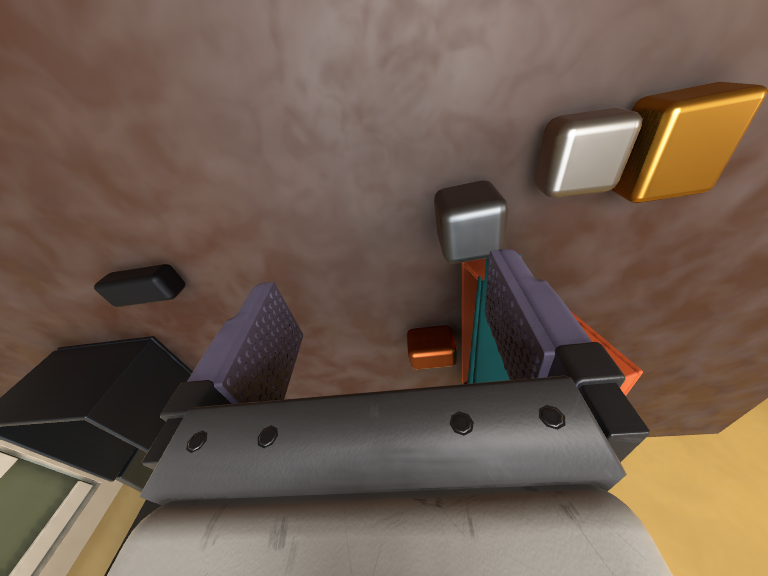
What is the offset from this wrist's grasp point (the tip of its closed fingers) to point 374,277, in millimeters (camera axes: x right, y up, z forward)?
(-10, 15, 141)

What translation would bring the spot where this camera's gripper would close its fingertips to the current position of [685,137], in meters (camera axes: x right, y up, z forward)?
(0.175, 0.092, 0.028)

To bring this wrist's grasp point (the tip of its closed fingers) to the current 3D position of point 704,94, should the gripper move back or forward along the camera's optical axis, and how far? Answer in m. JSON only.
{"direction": "forward", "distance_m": 0.020}

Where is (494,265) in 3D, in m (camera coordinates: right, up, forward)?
(0.044, 0.009, 0.109)

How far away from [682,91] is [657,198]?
61 mm

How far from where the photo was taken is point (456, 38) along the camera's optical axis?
159 millimetres

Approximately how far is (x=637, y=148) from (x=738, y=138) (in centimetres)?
4.6

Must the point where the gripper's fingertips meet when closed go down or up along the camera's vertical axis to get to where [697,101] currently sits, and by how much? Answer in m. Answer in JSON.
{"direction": "up", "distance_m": 0.107}

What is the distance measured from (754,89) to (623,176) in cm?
6.1

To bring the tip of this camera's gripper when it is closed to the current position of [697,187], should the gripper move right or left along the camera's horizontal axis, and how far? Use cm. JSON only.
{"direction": "right", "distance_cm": 20.2}

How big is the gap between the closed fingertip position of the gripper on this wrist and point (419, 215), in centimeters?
12.2

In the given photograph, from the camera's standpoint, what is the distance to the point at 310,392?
1.367 ft

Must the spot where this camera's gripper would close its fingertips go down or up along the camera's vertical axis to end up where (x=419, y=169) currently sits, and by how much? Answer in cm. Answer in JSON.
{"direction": "up", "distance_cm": 9.4}

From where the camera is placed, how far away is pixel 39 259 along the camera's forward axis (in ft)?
0.87

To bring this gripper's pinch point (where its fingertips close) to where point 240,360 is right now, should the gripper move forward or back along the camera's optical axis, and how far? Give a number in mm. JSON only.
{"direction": "back", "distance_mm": 37}

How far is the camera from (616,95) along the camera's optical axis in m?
0.17

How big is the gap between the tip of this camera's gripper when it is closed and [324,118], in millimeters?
137

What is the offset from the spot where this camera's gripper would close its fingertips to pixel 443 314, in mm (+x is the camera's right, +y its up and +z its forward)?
(66, -24, 173)

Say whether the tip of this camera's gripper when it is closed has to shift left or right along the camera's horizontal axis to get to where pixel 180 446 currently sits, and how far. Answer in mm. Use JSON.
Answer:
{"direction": "left", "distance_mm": 48}

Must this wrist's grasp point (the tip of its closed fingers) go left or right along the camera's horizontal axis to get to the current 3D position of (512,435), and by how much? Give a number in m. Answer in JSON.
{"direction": "right", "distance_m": 0.025}
